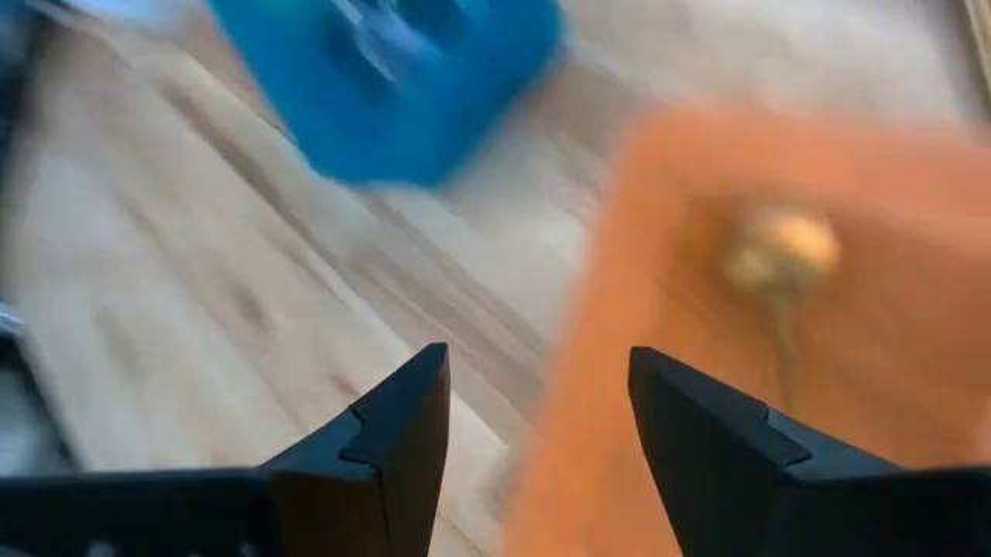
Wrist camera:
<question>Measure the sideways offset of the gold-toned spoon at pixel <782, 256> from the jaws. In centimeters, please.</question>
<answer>9.1 cm to the right, roughly.</answer>
